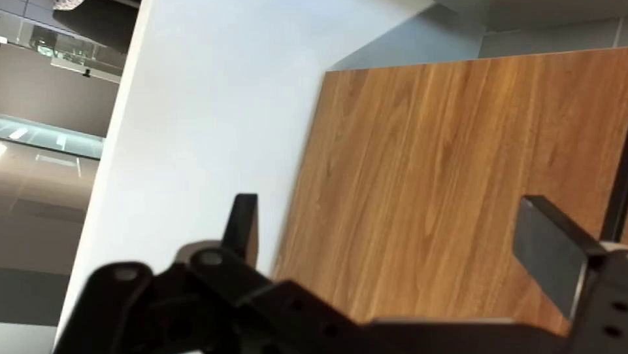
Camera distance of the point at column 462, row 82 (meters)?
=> 0.542 m
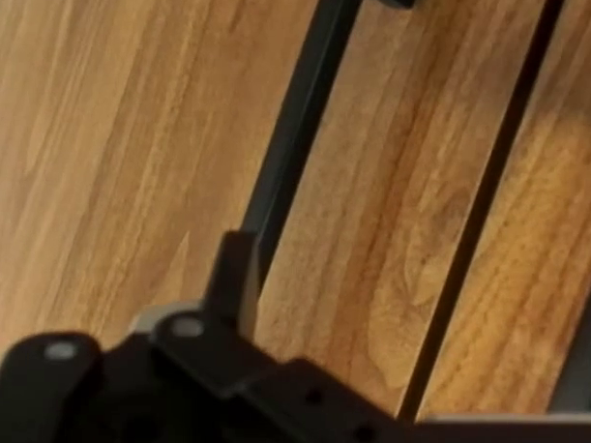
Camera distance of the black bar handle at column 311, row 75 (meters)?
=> 0.212 m
